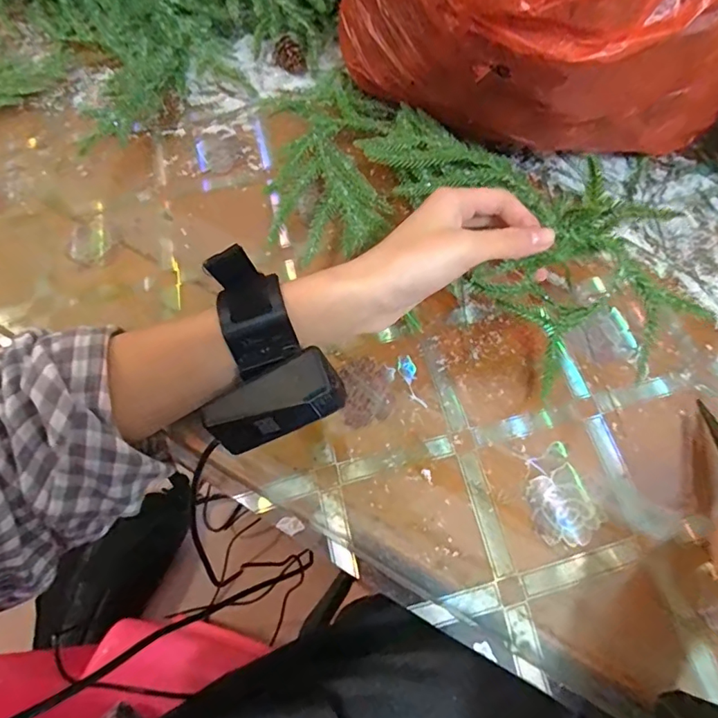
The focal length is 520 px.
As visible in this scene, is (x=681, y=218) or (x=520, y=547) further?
(x=681, y=218)

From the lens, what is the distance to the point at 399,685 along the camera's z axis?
0.331 meters

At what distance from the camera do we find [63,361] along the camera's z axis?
0.251 m

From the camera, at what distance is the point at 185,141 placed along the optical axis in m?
0.419

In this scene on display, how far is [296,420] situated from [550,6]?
23.8cm

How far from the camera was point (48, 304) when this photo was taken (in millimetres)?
343

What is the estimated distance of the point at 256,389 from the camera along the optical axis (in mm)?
256

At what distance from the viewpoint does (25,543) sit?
274 millimetres

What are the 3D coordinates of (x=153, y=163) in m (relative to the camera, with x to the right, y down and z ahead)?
(-0.161, -0.153, 0.404)

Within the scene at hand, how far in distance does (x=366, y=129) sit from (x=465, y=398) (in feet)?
0.729

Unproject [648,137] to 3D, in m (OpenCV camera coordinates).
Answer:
(0.213, -0.163, 0.378)

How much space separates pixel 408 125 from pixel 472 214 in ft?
0.421

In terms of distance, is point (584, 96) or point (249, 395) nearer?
point (249, 395)

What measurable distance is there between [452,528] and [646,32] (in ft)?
0.919

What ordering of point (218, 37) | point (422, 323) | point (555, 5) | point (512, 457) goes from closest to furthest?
point (555, 5) → point (512, 457) → point (422, 323) → point (218, 37)

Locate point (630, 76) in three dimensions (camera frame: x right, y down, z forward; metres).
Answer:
(0.163, -0.170, 0.309)

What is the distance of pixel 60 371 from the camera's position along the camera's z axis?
9.81 inches

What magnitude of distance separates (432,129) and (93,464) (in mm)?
311

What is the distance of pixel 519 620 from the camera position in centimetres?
26.6

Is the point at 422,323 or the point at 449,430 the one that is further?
the point at 422,323

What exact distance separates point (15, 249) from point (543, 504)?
1.273 feet

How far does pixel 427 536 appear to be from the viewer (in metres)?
0.279

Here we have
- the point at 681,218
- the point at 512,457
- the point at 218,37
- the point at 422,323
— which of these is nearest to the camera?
the point at 512,457
